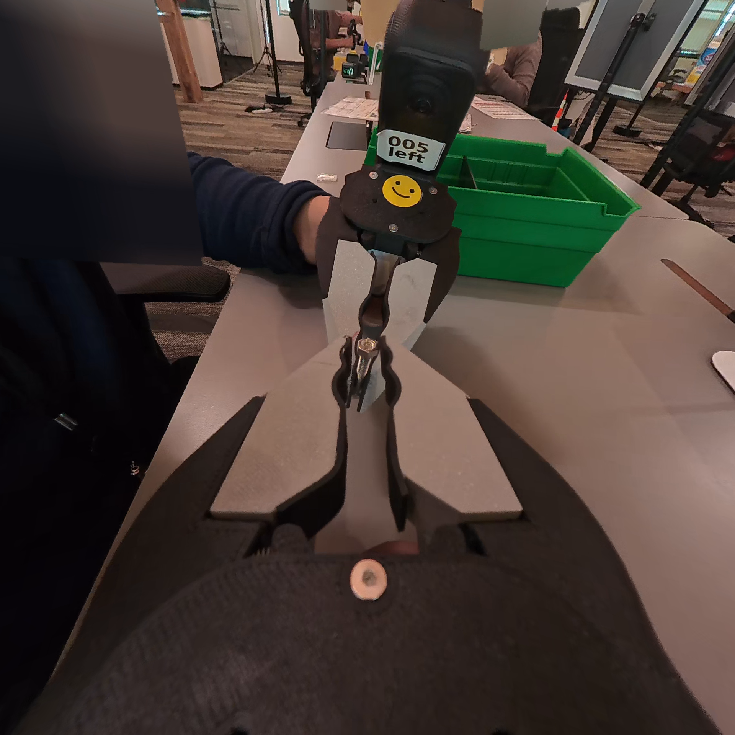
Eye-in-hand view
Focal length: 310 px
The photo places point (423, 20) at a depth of 12.4 cm.
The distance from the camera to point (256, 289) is 33.8 cm.
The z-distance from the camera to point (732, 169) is 188.7 cm.
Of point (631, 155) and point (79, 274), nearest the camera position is point (79, 274).
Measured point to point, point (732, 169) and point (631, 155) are 244.8 cm apart.
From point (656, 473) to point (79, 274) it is 48.3 cm.
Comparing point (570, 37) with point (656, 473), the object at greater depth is point (570, 37).
